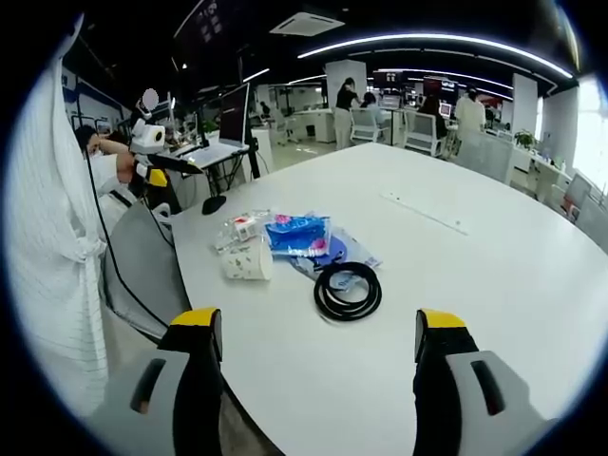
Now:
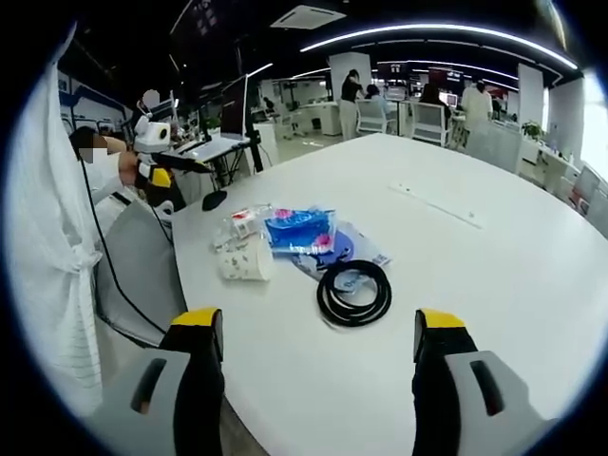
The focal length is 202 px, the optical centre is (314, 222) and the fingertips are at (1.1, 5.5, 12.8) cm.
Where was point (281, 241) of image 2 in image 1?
[280, 244]
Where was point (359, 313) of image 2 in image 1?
[352, 309]
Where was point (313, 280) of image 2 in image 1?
[310, 280]
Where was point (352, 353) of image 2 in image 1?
[348, 349]
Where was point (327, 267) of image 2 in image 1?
[323, 268]
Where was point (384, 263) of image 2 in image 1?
[375, 265]
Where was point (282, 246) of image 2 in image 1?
[281, 249]
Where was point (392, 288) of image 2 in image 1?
[381, 287]
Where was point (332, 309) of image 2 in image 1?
[328, 305]
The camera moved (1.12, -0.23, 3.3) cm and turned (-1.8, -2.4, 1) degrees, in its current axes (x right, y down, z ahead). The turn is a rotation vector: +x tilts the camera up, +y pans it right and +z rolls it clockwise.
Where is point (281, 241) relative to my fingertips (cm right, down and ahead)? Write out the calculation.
Match in image 1: (280, 244)
Lens distortion: small
With the camera's turn undone = (280, 244) rotated by (1.8, 2.4, -1) degrees = (289, 238)
Disparity in x = 289 - 281 = 8 px, too small to triangulate
Depth by eye: about 37.8 cm
Right of the camera = (x - centre x) * depth / focal length = (281 - 314) * 37.8 / 202 = -6.2 cm
Down from the camera = (y - centre y) * depth / focal length = (241 - 222) * 37.8 / 202 = 3.6 cm
Offset = (right, down, depth) - fingertips = (-6.2, 3.6, 37.8) - (1.1, 5.5, 12.8) = (-7.3, -1.9, 25.0) cm
Would the fingertips close on that exact spot? no
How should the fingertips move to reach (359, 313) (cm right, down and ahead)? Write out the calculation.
Match in image 1: (352, 309)
Lens distortion: too large to triangulate
Depth by eye: about 25.0 cm
Right of the camera: about 6.2 cm
Down from the camera: about 12.6 cm
Offset = (right, down, depth) - fingertips = (6.2, 12.6, 25.0) - (1.1, 5.5, 12.8) = (5.1, 7.1, 12.2) cm
Would the fingertips close on that exact spot? no
